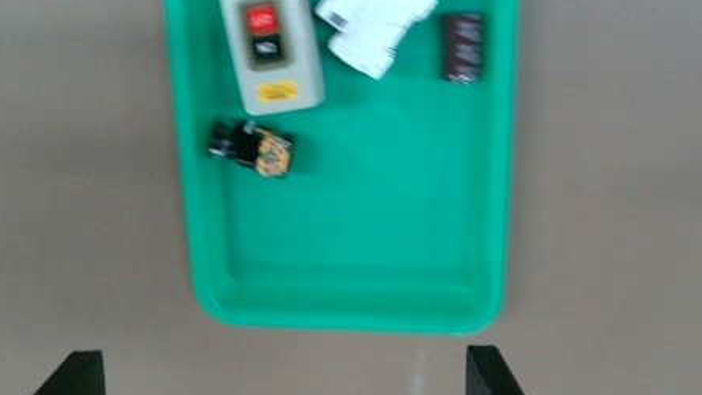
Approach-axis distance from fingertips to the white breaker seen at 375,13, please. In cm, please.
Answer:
29.0 cm
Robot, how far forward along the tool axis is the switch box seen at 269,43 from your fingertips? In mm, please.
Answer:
287 mm
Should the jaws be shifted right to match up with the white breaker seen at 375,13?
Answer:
yes
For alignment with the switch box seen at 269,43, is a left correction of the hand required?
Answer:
yes
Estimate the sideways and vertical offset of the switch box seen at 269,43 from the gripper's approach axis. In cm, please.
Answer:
left by 3.2 cm / up by 9.9 cm
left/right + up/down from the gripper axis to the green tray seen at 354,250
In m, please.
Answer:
right by 0.034 m / down by 0.077 m
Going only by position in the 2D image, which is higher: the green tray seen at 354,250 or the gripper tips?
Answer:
the green tray seen at 354,250
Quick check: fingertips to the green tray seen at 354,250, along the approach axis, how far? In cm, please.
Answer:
36.6 cm
